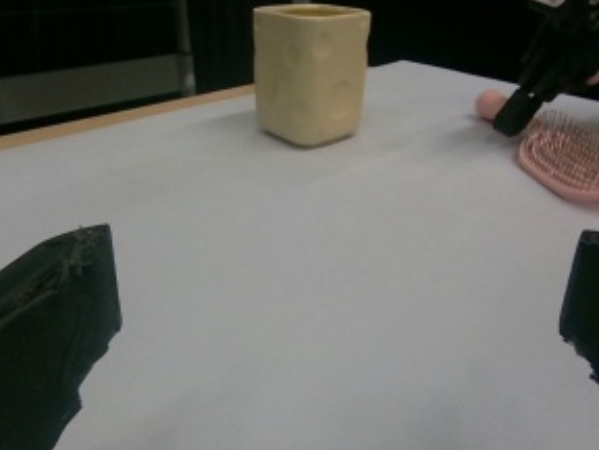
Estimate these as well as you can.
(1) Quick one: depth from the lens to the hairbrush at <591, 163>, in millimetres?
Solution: 374 mm
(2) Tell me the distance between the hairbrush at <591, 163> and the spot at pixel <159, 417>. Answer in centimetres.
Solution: 37.9 cm
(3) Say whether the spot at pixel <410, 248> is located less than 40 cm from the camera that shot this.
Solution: Yes
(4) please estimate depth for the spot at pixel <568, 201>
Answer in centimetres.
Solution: 33.7 cm
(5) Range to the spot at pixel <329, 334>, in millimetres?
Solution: 214 mm
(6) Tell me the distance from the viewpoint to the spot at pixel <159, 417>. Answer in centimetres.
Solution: 17.3 cm
